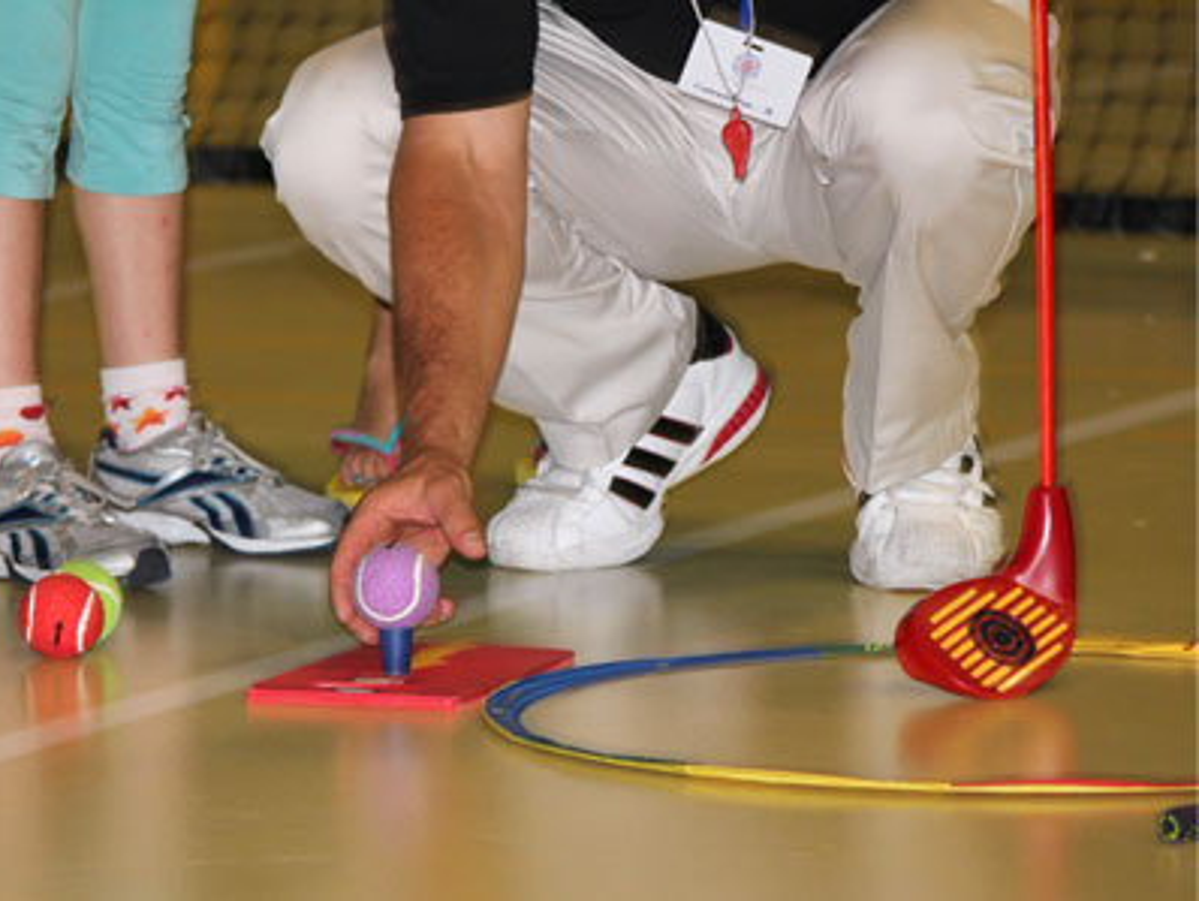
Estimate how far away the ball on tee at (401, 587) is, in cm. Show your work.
Edge pixels: (353, 588), (439, 588)
Real size ≈ 6.7 cm
Size in the image = 439 − 353 = 86 px
Focal length ≈ 5630 px
Distance = focal length × real size / size in the image = 5630 × 6.7 / 86 = 438.6 cm
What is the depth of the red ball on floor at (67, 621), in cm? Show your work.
Edge pixels: (62, 572), (62, 659)
Real size ≈ 7.6 cm
Size in the image = 659 − 572 = 87 px
Distance = focal length × real size / size in the image = 5630 × 7.6 / 87 = 491.8 cm
